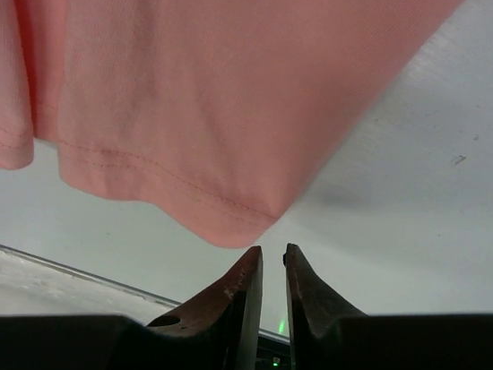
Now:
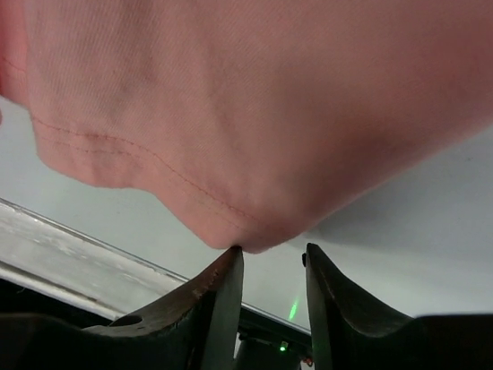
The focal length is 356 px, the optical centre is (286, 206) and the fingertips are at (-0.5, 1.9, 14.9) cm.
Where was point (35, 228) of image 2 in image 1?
[24, 272]
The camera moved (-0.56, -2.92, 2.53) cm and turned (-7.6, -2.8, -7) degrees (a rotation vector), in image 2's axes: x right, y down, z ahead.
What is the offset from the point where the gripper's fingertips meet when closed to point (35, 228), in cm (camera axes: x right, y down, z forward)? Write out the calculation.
Match in image 1: (24, 272)
Lens distortion: small
With the camera's turn undone = (24, 272) rotated by (7.6, 2.8, 7) degrees = (49, 193)
Disparity in y = 193 − 228 = -35 px
Pixels from centre = 193 − 206 = -13 px
Depth = (focal length × move down − pixels from centre × move ahead) / disparity = (356 × (-2.92) − (-13) × 2.53) / (-35) = (-1039.52 − (-32.89)) / (-35) = -1006.63 / (-35) = 28.8 cm
Right of the camera ≈ -20.6 cm
Down from the camera ≈ 1.9 cm
Offset = (right, down, depth) − fingertips = (-20.6, 1.9, 28.8) − (-0.5, 1.9, 14.9) = (-20.1, 0.0, 13.9) cm
Between the fingers? no
